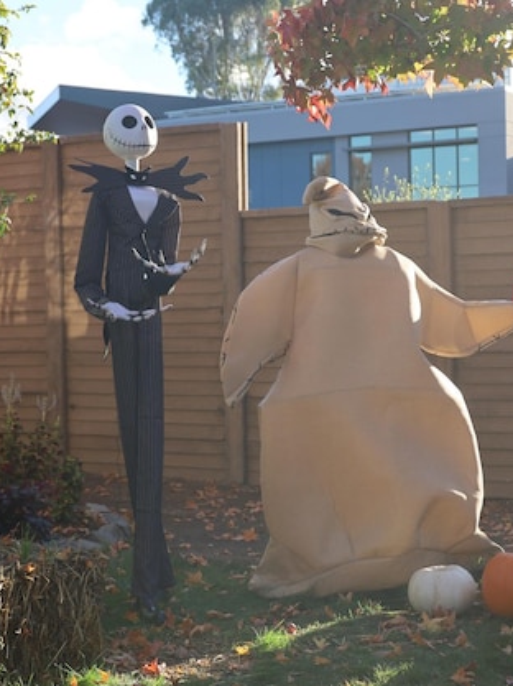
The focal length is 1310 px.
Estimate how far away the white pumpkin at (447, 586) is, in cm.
554.3
